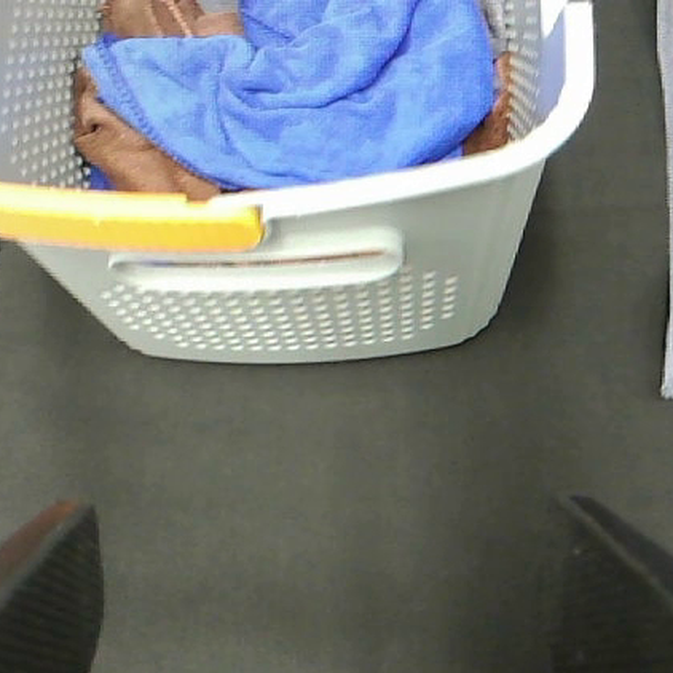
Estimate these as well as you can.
Query: Tell me how much farther the gripper must advance to line up with the bright blue cloth seen at [306, 82].
[A] 64.8 centimetres
[B] 36.0 centimetres
Result: [B] 36.0 centimetres
Query: Compute the x-y correction (gripper frame, no approach) needed to point the gripper at the bright blue cloth seen at [306, 82].
[A] left: 0.1 centimetres, then up: 5.5 centimetres
[B] left: 0.1 centimetres, then down: 5.5 centimetres
Result: [A] left: 0.1 centimetres, then up: 5.5 centimetres
